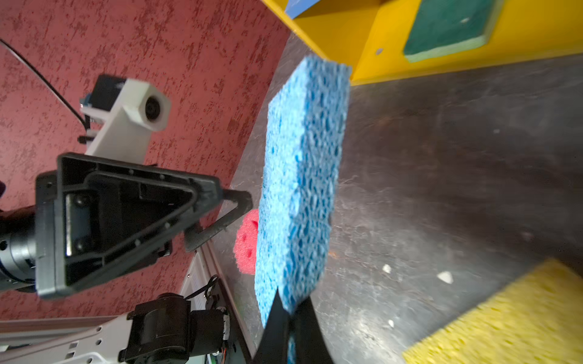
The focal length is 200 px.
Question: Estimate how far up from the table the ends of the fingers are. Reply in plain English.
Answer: To bring its tips level with the table, the hand must descend 150 mm.

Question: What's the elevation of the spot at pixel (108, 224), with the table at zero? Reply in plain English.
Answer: The spot at pixel (108, 224) is 222 mm above the table.

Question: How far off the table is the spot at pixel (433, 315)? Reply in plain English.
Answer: Measured up from the table, the spot at pixel (433, 315) is at 0 mm.

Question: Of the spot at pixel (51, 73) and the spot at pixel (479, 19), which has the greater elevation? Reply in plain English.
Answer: Of the spot at pixel (51, 73) and the spot at pixel (479, 19), the spot at pixel (51, 73) is higher.

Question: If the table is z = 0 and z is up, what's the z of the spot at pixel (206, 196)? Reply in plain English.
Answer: Relative to the table, the height of the spot at pixel (206, 196) is 184 mm.

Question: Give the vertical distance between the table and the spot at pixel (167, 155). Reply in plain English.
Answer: Measured up from the table, the spot at pixel (167, 155) is at 163 mm.

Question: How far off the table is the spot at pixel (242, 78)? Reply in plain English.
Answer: Relative to the table, the height of the spot at pixel (242, 78) is 56 mm.

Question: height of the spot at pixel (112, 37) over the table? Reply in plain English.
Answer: Relative to the table, the height of the spot at pixel (112, 37) is 336 mm.

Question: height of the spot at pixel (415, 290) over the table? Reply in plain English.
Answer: Measured up from the table, the spot at pixel (415, 290) is at 0 mm.

